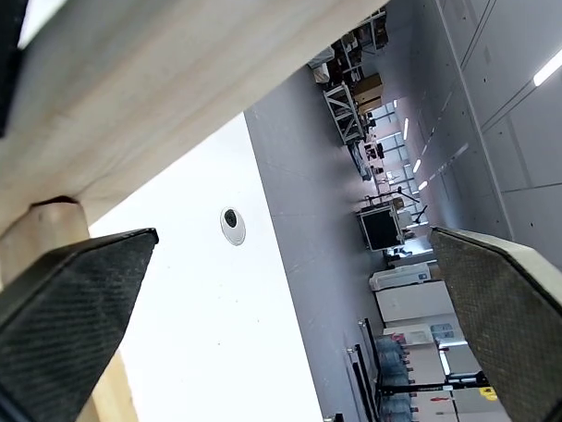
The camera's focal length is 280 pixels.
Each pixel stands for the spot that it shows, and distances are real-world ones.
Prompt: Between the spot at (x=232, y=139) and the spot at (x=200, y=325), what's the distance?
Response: ~313 mm

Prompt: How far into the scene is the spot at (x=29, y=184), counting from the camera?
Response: ~83 mm

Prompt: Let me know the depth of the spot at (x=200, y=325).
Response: ~302 mm

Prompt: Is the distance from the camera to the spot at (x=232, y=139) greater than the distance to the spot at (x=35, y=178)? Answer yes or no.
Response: Yes

